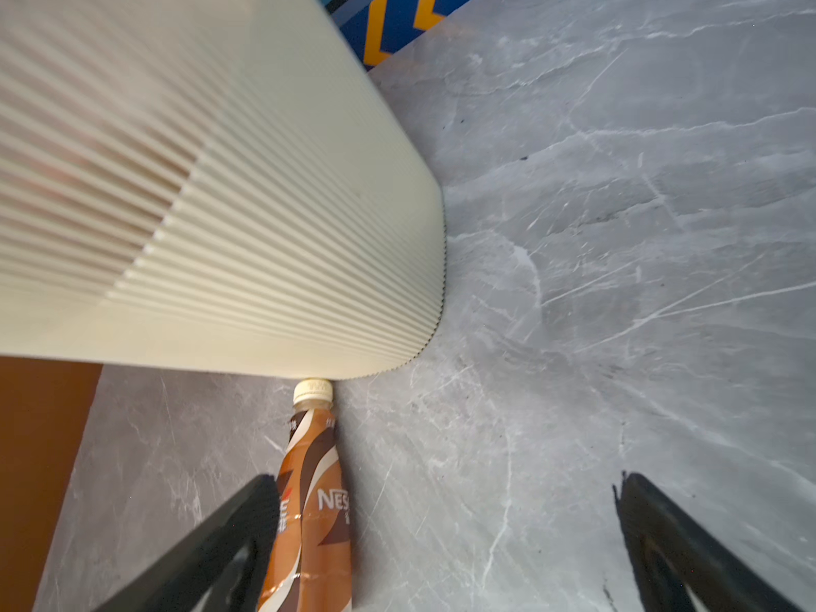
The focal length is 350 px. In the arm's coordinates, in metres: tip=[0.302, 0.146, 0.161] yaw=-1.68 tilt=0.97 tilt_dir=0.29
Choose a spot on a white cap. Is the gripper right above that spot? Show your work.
White cap: pixel (312, 389)
Going straight down, the gripper lands at: (561, 466)
Gap right in the image ~ -0.196 m
Gap up in the image ~ 0.054 m
Image right, in the arm's axes = (cos(yaw), sin(yaw)) = (cos(-1.68), sin(-1.68)) = (-0.109, -0.994)
Image up, in the arm's axes = (-sin(yaw), cos(yaw)) = (0.994, -0.109)
Move = gap right * image right + gap up * image up = -0.196 * (-0.109, -0.994) + 0.054 * (0.994, -0.109) = (0.075, 0.189) m
New position = tip + move = (0.302, 0.146) + (0.075, 0.189) = (0.377, 0.335) m
Length of the move = sqrt(0.075**2 + 0.189**2) = 0.203 m
Lined up (within 0.02 m)? 0.203 >= 0.02, so no
